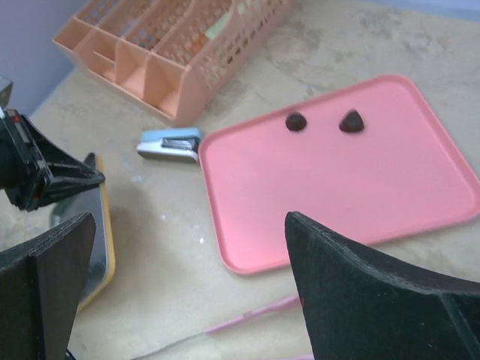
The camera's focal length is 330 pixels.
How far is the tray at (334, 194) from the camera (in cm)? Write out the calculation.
True size ≈ 31.0 cm
Edge pixels: (209, 200), (453, 141)
Apparent size = √((453 − 209)² + (200 − 141)²) = 251 px
Distance from the camera = focal length × true size / apparent size = 330 × 31.0 / 251 = 40.8 cm
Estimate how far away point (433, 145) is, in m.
0.400
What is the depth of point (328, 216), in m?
0.407
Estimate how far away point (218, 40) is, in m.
0.489
